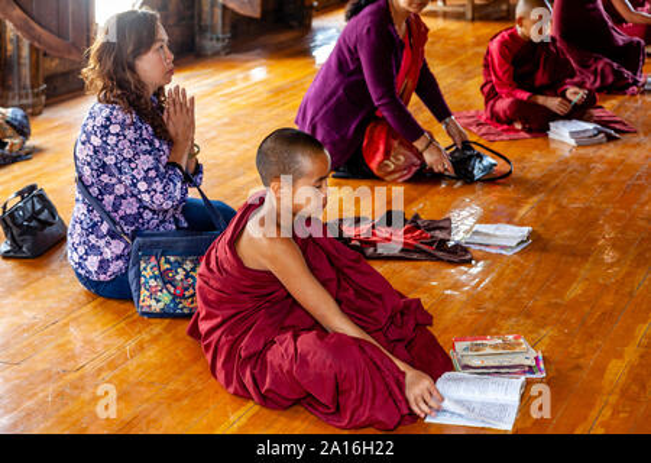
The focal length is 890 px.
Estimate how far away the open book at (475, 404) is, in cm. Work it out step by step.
Edge pixels: (436, 385), (522, 394)
True span ≈ 25.1 cm
Apparent span = √((522 - 436)² + (394 - 385)²) = 86 px
Distance from the camera = focal length · true span / apparent span = 890 · 25.1 / 86 = 259.8 cm
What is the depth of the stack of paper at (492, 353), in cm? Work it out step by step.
Edge pixels: (450, 352), (543, 358)
True span ≈ 29.4 cm
Apparent span = √((543 - 450)² + (358 - 352)²) = 93 px
Distance from the camera = focal length · true span / apparent span = 890 · 29.4 / 93 = 281.4 cm
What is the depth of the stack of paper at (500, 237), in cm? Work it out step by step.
Edge pixels: (466, 235), (530, 242)
True span ≈ 27.6 cm
Apparent span = √((530 - 466)² + (242 - 235)²) = 64 px
Distance from the camera = focal length · true span / apparent span = 890 · 27.6 / 64 = 383.8 cm
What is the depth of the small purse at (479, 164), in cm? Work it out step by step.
Edge pixels: (450, 161), (511, 161)
True span ≈ 31.6 cm
Apparent span = 511 - 450 = 61 px
Distance from the camera = focal length · true span / apparent span = 890 · 31.6 / 61 = 461.0 cm
